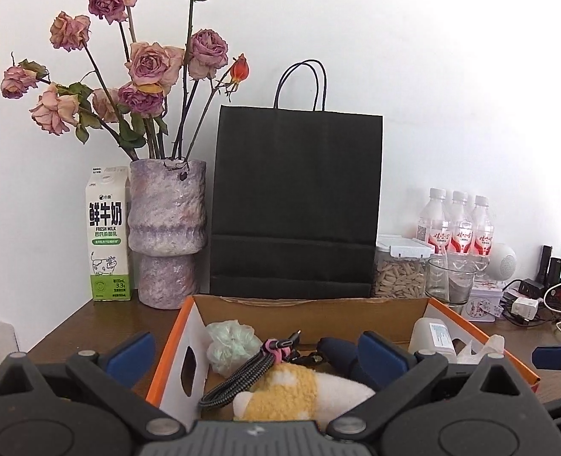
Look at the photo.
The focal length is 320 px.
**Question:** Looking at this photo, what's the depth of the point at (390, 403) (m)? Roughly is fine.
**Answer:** 0.06 m

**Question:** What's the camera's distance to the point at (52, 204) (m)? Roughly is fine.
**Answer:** 0.55 m

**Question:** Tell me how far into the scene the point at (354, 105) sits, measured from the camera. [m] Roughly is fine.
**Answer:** 0.56 m

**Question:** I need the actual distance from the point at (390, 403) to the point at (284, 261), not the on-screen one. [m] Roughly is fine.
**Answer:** 0.42 m

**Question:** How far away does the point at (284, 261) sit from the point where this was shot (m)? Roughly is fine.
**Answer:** 0.48 m

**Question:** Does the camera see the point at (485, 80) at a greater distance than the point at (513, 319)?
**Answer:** yes

